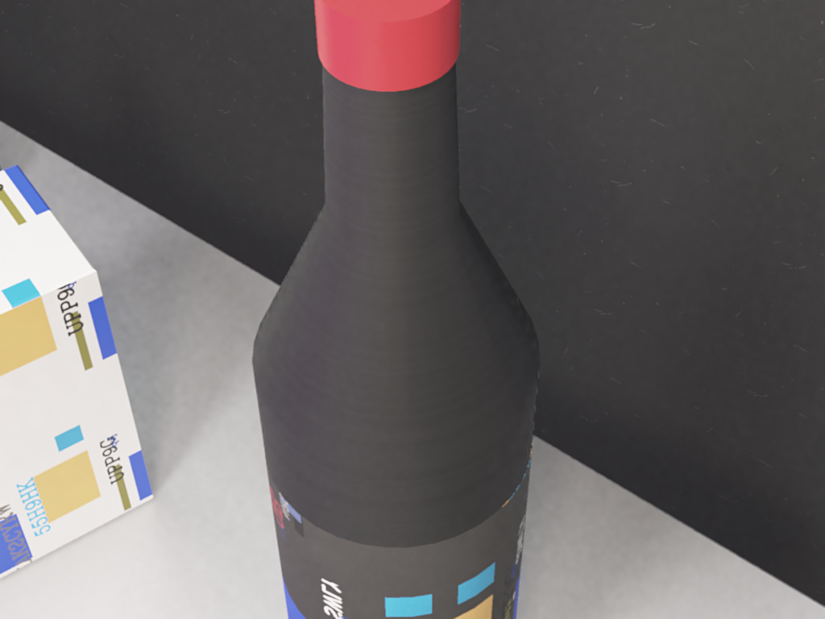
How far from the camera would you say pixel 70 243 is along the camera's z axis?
18.44 inches

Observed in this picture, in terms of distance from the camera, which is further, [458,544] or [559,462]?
[559,462]

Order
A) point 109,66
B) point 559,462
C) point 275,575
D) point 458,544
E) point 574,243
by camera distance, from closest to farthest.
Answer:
point 458,544 < point 275,575 < point 559,462 < point 574,243 < point 109,66

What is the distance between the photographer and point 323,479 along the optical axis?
351 mm

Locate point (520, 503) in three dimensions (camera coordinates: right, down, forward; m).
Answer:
(0.030, 0.055, 0.388)

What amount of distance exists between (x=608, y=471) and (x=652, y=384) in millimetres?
92

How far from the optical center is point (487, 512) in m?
0.368

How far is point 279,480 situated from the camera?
1.222 ft

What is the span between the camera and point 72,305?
0.464 metres

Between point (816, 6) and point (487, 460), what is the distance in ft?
0.882

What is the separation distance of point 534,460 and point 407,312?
0.260 m

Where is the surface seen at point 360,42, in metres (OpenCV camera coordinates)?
(-0.010, -0.053, 0.274)

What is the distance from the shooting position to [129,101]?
2.930 ft

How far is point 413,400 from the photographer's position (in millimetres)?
331

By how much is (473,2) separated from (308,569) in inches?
13.19

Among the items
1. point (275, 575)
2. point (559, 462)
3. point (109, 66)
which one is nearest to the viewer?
point (275, 575)

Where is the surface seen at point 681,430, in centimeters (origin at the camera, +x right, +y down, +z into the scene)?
(14.3, 6.5, 73.4)

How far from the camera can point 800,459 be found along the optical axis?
687 millimetres

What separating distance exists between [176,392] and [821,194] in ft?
0.940

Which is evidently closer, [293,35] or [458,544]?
[458,544]

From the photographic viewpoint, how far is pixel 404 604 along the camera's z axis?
15.19 inches

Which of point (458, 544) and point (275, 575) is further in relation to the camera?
point (275, 575)

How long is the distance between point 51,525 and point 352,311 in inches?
10.05
